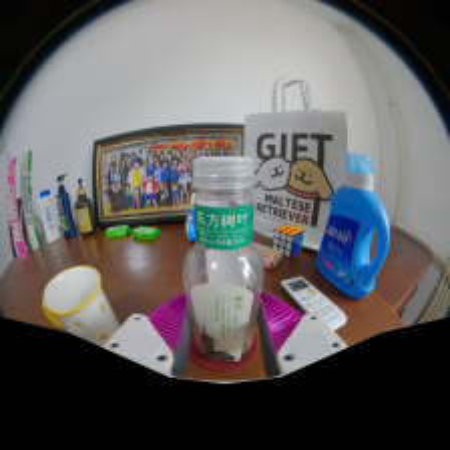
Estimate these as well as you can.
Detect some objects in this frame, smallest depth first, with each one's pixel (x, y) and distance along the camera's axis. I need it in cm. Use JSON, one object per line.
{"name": "blue detergent bottle", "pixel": [356, 211], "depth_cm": 21.5}
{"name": "white remote control", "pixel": [304, 294], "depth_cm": 23.6}
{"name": "white gift bag", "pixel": [298, 157], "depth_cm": 36.3}
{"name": "rubik's cube", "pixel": [288, 240], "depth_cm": 36.4}
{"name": "brown pump bottle", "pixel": [85, 217], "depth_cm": 45.7}
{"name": "green packet", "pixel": [141, 232], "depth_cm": 47.0}
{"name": "green packet", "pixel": [123, 230], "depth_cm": 48.6}
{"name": "framed group photo", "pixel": [139, 177], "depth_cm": 54.6}

